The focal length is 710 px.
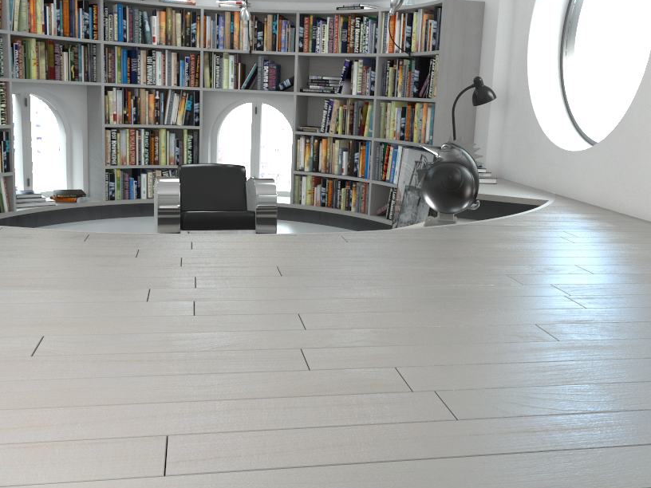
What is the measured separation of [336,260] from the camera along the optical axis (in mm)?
2536

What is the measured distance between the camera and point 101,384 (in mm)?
1413

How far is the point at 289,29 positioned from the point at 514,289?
5164 mm

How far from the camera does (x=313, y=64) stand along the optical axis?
7.09 m

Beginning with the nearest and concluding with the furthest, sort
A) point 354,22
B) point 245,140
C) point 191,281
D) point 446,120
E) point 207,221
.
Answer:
point 191,281 < point 207,221 < point 446,120 < point 354,22 < point 245,140

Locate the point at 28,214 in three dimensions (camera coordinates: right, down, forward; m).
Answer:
(-2.57, -0.26, 6.20)

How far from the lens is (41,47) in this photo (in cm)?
614

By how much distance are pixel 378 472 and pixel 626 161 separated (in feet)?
10.9

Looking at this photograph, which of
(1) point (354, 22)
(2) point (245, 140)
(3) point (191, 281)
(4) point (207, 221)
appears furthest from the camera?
(2) point (245, 140)

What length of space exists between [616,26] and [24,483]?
1232 inches

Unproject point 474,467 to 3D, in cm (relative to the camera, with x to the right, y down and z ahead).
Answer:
(24, 36, 115)

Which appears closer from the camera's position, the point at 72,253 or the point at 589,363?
the point at 589,363

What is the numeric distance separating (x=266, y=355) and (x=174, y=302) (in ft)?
1.53

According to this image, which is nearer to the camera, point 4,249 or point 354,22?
point 4,249

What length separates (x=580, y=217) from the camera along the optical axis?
3.75m

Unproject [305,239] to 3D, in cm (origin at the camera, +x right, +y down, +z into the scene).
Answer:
(-8, -2, 287)

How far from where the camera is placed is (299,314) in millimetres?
1903

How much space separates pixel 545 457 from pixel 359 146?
5.62 m

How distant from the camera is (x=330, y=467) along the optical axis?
1.14 metres

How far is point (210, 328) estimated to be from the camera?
1.76 metres

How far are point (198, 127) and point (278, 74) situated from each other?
0.96m

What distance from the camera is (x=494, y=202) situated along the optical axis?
450 cm

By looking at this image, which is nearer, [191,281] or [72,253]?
[191,281]
